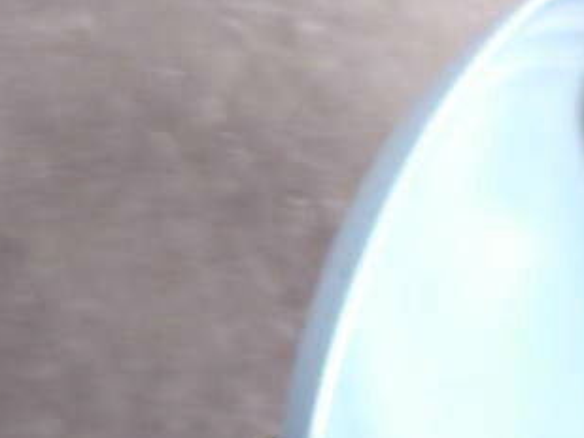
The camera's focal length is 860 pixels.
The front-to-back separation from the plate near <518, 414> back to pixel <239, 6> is 29.7 centimetres.
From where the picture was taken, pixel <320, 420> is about 11.1 centimetres away.
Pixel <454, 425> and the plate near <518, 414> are 2.0 centimetres apart.
